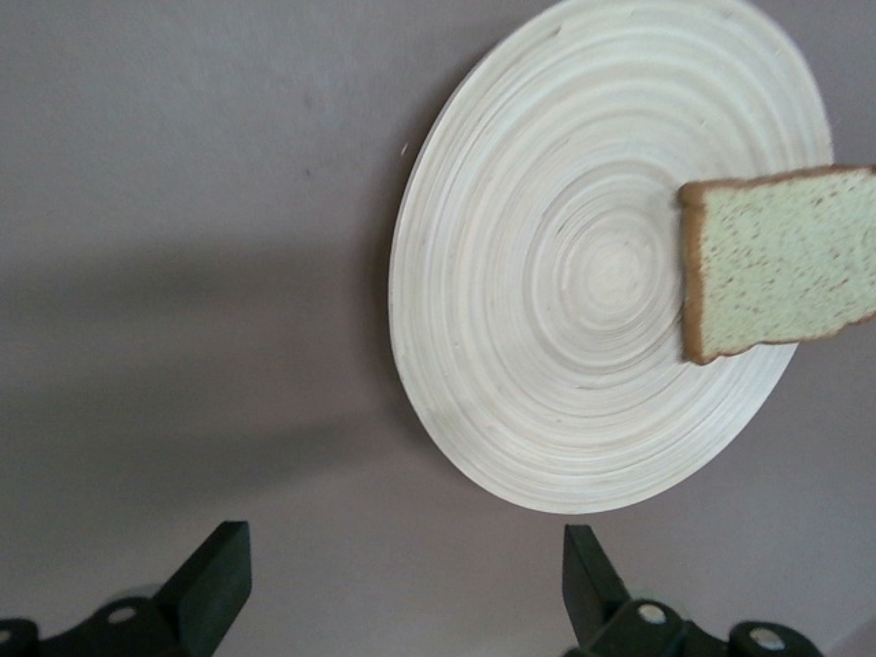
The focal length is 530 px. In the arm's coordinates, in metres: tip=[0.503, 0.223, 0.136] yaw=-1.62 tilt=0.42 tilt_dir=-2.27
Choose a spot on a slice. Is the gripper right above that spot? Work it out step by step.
Slice: pixel (780, 262)
Going straight down, the gripper lands at: (336, 372)
Error right in the image ~ 0.268 m
Error up in the image ~ 0.043 m
Image right, in the arm's axes = (cos(yaw), sin(yaw)) = (cos(-1.62), sin(-1.62)) = (-0.049, -0.999)
Image up, in the arm's axes = (-sin(yaw), cos(yaw)) = (0.999, -0.049)
Move = error right * image right + error up * image up = 0.268 * (-0.049, -0.999) + 0.043 * (0.999, -0.049) = (0.030, -0.270) m
Goal = tip + move = (0.503, 0.223) + (0.030, -0.270) = (0.533, -0.047) m
Length of the move = sqrt(0.030**2 + (-0.270)**2) = 0.272 m
Lined up (within 0.02 m)? 0.272 >= 0.02, so no
